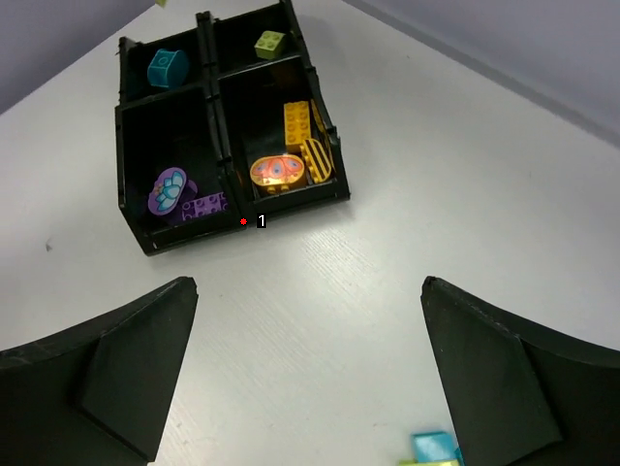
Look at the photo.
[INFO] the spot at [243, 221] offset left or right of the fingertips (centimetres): 7.1 to the left
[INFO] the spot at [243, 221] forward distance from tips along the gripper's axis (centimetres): 20.2
